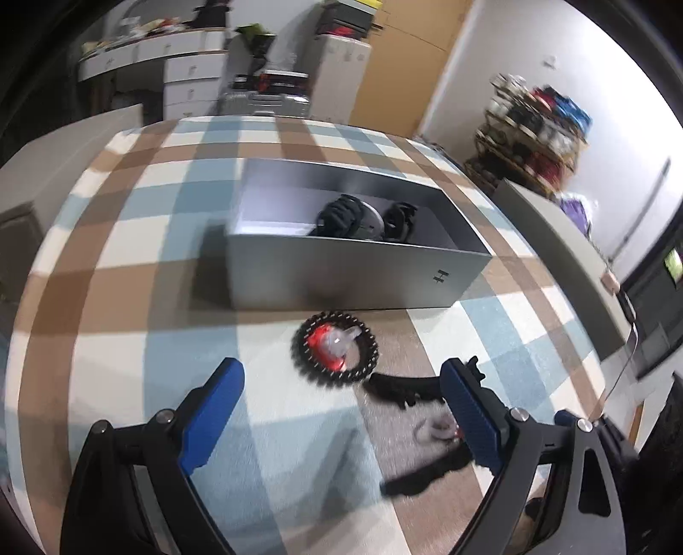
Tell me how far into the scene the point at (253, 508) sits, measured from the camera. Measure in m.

0.093 metres

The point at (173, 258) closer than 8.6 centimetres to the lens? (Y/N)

N

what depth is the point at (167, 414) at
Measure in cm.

6.4 centimetres

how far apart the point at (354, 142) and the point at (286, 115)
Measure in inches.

38.8 inches

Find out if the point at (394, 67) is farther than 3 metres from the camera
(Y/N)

N

